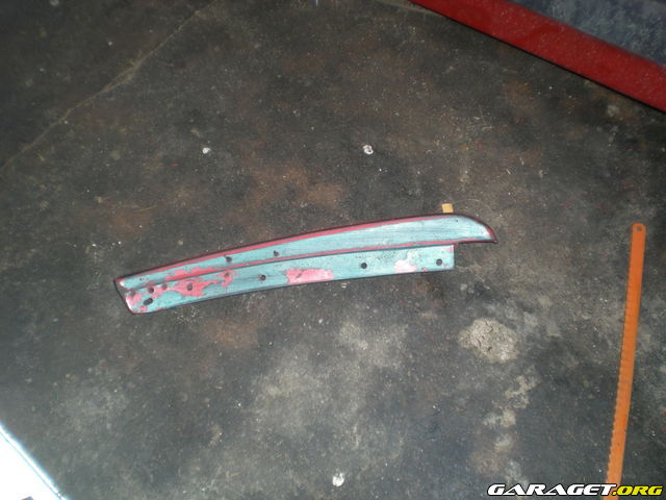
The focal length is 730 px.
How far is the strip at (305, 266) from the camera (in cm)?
68.4
